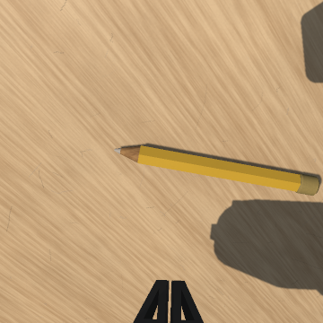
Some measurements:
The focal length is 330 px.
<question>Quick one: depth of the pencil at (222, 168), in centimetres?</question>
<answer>14.1cm</answer>
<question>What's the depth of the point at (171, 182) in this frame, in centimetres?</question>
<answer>15.7cm</answer>
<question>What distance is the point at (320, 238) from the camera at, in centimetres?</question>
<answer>16.7cm</answer>
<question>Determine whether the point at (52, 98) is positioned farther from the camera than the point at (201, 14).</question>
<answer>yep</answer>
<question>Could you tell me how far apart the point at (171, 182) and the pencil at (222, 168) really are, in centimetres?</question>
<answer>2.7cm</answer>
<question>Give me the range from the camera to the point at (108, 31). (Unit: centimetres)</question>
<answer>12.4cm</answer>
